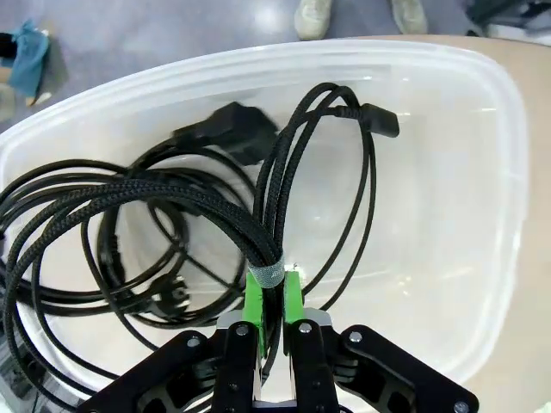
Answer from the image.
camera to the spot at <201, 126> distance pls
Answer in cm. Close to 18.9 centimetres.
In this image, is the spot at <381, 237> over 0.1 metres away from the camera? yes
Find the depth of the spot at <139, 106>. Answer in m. It's roughly 0.149 metres from the lens.
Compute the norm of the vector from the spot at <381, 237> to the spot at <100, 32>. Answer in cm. That's roughly 134.3 centimetres.
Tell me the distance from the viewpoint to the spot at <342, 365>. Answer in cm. About 9.7 centimetres.
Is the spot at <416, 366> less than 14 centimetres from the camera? yes
